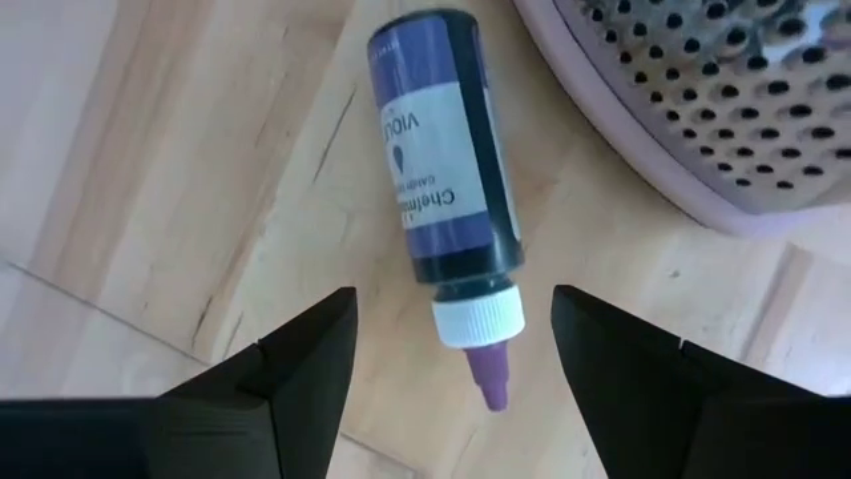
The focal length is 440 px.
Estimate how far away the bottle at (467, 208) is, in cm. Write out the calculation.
Real size ≈ 3.2 cm
Edges: (402, 222), (512, 200)
Apparent size = √((512 - 402)² + (222 - 200)²) = 112 px
Distance = focal length × real size / apparent size = 440 × 3.2 / 112 = 12.6 cm
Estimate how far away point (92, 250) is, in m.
0.150
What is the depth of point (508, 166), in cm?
15.2
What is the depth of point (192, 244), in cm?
15.1
